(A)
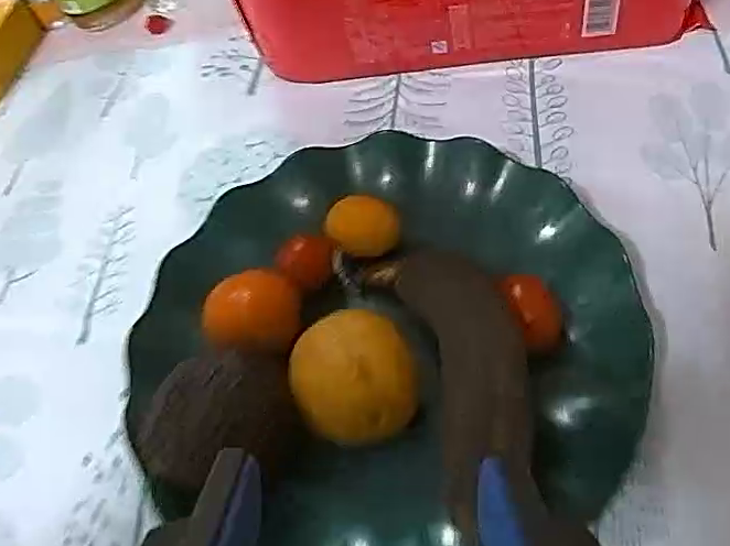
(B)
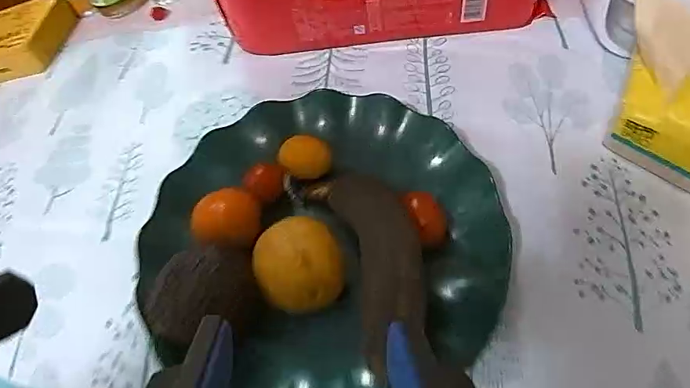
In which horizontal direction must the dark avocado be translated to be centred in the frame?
right
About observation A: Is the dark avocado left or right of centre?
left
